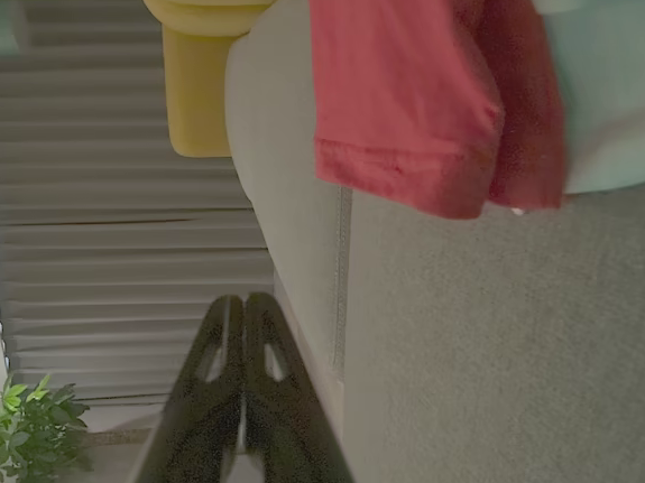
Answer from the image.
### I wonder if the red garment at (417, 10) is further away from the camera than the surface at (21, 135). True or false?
False

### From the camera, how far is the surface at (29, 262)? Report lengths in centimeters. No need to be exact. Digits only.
379

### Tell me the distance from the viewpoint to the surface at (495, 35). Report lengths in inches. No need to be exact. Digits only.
6

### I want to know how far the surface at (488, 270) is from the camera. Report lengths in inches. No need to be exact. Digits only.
9

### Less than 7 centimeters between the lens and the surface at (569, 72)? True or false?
False

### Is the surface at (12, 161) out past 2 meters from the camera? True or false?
True

